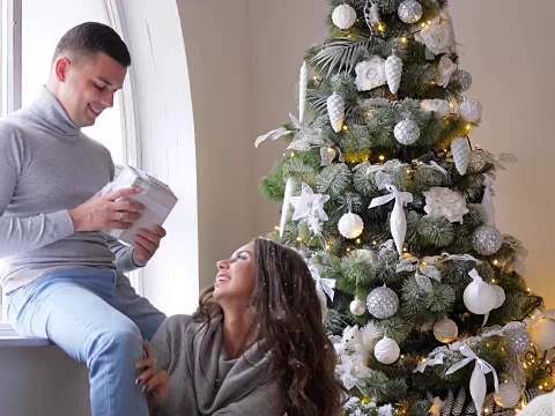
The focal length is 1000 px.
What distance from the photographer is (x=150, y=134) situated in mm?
3549

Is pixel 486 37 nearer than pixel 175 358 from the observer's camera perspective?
No

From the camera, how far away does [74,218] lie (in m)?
2.27

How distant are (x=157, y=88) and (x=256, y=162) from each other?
731 millimetres

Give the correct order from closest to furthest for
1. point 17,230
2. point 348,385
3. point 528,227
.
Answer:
point 17,230, point 348,385, point 528,227

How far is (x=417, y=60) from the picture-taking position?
3113mm

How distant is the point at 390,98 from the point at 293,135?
0.34m

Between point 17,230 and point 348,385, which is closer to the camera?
point 17,230

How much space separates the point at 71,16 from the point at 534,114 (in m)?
1.91

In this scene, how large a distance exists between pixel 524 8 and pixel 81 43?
229 cm

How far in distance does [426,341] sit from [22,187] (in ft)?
4.34

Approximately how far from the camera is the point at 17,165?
228cm

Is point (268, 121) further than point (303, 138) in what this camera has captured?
Yes

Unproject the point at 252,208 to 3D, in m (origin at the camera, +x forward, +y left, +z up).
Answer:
(4.10, 0.10, 0.00)

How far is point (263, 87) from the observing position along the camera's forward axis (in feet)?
13.8

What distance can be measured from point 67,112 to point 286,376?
826 millimetres

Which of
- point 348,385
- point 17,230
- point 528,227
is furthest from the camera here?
point 528,227

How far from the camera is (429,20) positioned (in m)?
3.13

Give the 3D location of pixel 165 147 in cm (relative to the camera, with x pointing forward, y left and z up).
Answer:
(353, 39, 21)

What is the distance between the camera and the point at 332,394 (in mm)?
2381

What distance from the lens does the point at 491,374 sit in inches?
114

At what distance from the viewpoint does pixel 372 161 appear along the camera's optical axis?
308 centimetres

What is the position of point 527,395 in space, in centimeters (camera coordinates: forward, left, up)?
(305, -76, -57)
